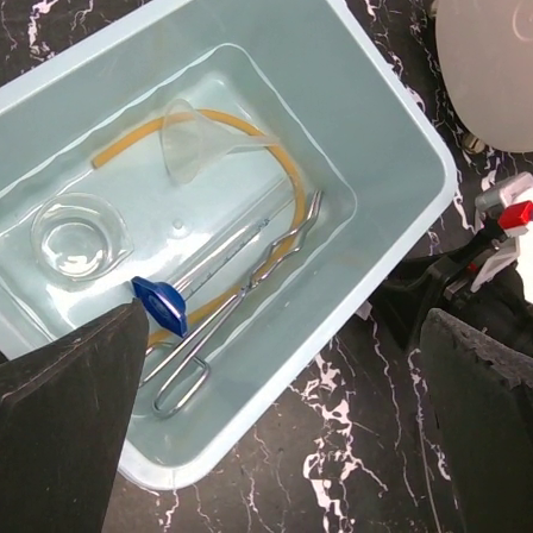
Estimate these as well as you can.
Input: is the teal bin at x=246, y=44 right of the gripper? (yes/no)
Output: No.
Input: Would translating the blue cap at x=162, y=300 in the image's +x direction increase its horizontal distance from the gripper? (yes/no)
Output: No.
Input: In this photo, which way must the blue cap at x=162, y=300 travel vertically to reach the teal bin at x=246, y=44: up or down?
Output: Up.
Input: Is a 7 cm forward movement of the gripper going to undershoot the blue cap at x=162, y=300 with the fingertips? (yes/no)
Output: Yes.
